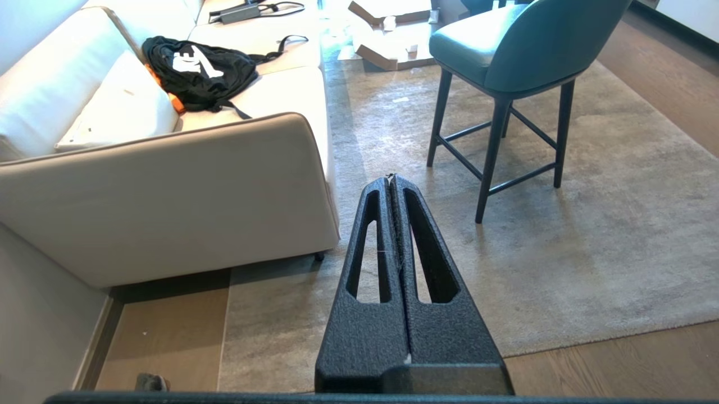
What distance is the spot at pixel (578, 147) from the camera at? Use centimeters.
158.2cm
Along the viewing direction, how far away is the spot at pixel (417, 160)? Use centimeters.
164.0cm
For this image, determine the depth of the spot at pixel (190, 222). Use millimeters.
1022mm
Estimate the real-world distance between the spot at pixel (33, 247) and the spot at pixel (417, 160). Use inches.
54.0in
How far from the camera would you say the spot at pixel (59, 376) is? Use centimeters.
104.8cm
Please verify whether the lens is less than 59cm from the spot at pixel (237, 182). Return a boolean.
False
